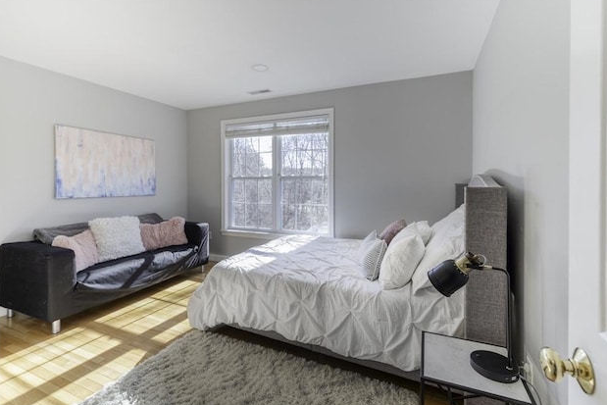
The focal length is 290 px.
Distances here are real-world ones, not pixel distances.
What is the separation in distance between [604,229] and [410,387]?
176 cm

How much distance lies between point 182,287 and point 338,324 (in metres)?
2.39

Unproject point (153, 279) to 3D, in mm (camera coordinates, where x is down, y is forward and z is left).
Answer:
(868, 3259, 1682)

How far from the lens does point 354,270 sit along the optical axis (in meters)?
2.31

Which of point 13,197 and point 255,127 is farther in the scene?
point 255,127

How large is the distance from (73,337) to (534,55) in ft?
11.8

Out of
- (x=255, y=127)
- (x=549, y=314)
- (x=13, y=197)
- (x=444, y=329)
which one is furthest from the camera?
(x=255, y=127)

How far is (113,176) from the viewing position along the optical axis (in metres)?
3.70

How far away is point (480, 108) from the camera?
8.82ft

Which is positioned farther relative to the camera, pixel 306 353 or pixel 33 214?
pixel 33 214

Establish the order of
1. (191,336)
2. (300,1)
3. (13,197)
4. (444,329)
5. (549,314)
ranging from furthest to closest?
1. (13,197)
2. (191,336)
3. (300,1)
4. (444,329)
5. (549,314)

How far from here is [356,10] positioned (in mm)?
2038

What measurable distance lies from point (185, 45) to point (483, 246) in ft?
8.99

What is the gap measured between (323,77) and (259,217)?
2.16 m

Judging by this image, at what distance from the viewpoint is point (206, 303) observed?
2386 mm

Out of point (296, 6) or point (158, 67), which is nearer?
point (296, 6)

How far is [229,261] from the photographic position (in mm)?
2517

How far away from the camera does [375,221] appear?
3561 millimetres

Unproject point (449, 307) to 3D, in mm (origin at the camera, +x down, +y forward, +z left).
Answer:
(597, 1652, -832)

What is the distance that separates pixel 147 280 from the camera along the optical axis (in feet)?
10.5

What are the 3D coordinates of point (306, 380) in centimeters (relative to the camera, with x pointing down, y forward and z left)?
(113, 185, -2)

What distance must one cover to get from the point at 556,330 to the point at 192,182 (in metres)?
4.74

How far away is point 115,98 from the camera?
372 cm
